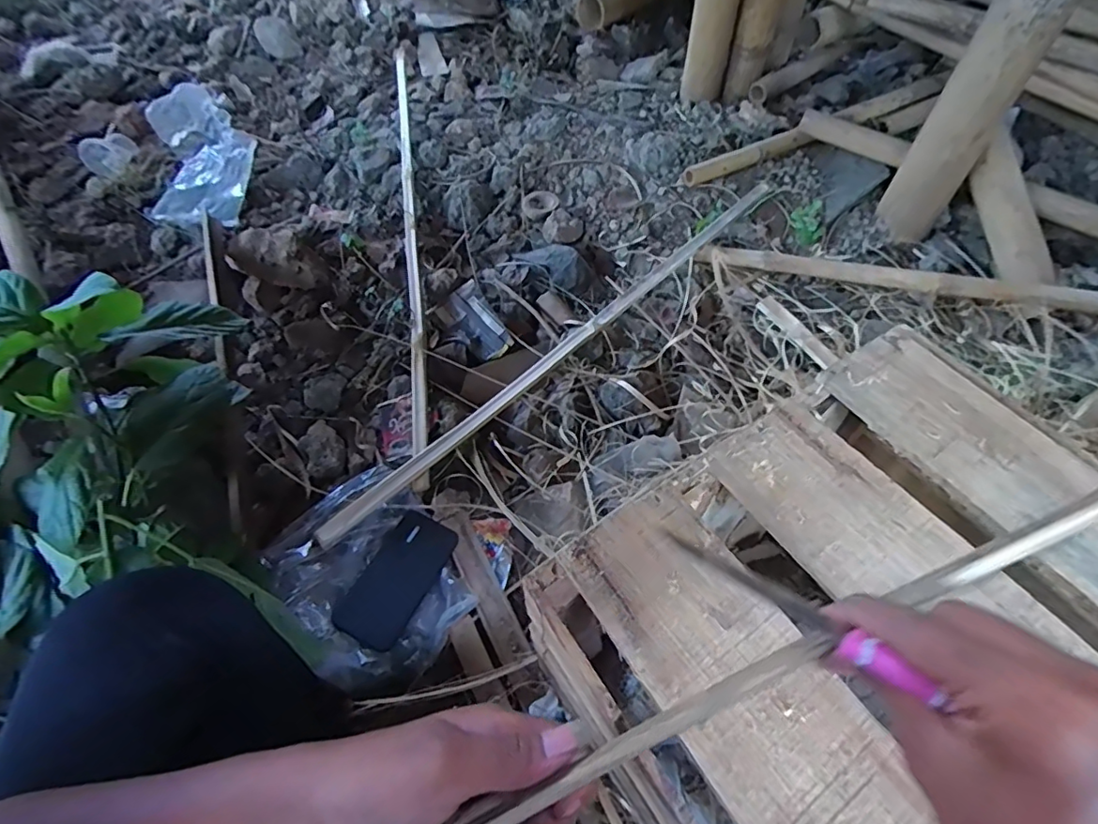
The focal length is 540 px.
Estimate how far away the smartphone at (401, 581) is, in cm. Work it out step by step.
Opposite edges: (439, 522), (355, 640)
Real span across the view ≈ 17.5 cm
Apparent span = √((439 − 355)² + (640 − 522)²) = 145 px
Distance from the camera = focal length × real span ÷ apparent span = 540 × 17.5 ÷ 145 = 65.2 cm
